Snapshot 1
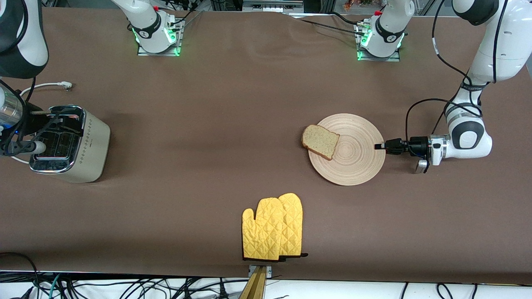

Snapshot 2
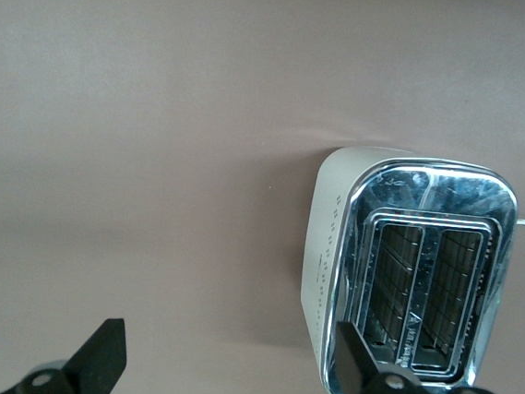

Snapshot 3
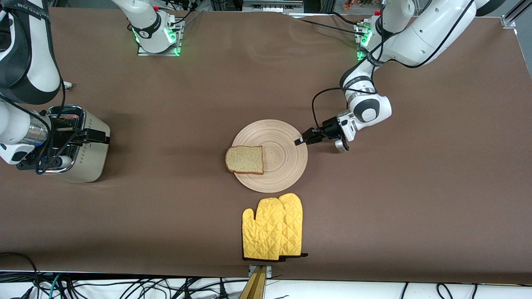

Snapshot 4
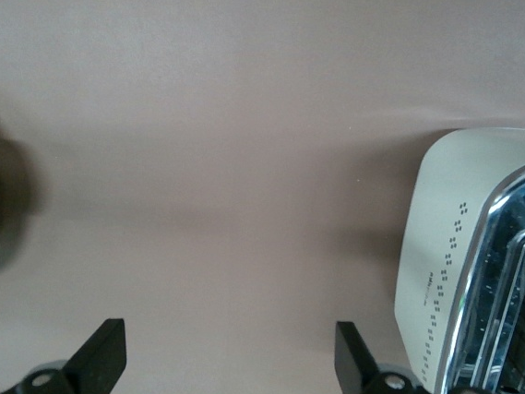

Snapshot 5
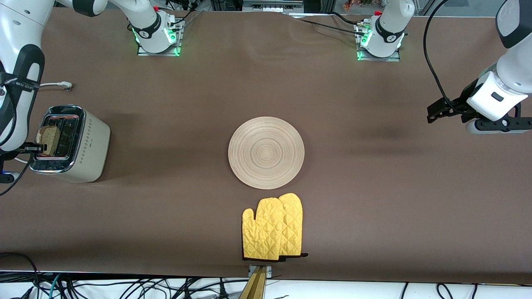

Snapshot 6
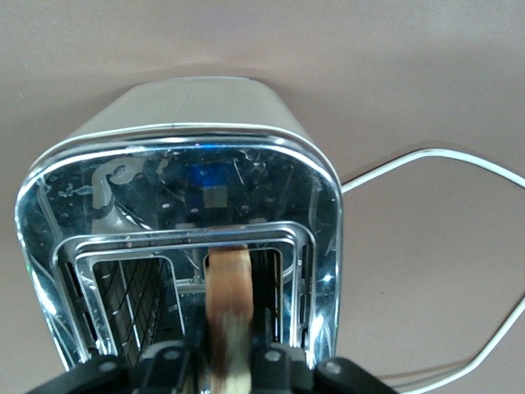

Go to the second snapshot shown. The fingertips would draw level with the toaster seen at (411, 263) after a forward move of 15.2 cm.
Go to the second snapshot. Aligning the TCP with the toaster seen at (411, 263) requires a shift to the right.
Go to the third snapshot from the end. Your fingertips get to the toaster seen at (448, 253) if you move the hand 15.2 cm right, 0.9 cm up and 9.6 cm forward.
